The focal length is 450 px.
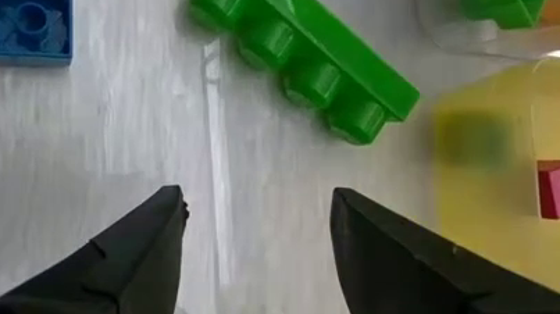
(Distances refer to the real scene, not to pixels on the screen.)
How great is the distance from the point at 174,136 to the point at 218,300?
8.5 cm

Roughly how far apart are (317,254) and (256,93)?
0.309 feet

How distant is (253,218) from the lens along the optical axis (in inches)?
9.31

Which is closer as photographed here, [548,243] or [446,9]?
[446,9]

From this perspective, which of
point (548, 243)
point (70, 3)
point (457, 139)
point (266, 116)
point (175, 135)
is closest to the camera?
point (70, 3)

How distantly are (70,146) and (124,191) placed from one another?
32 mm

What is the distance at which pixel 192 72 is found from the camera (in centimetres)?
22.1

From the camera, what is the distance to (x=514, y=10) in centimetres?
27.4

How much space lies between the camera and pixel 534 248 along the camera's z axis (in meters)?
0.24

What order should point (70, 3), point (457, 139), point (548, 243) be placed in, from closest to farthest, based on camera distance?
1. point (70, 3)
2. point (457, 139)
3. point (548, 243)

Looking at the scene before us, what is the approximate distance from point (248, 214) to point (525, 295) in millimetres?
179

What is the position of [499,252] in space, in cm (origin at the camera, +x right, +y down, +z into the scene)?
(11.4, 5.0, 25.6)

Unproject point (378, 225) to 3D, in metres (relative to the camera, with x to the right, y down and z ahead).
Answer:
(0.018, 0.013, 0.088)

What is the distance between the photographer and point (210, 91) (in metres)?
0.23

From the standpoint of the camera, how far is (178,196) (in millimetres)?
96

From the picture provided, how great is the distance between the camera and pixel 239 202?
23.3cm

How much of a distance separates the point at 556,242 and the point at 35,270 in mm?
332

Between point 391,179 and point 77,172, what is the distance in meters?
0.18

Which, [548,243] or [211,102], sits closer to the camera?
[211,102]

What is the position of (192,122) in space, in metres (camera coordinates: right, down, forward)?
(-0.044, -0.017, 0.221)

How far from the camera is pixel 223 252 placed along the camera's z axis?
22.9 cm

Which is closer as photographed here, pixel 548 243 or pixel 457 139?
pixel 457 139

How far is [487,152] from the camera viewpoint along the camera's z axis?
260 millimetres
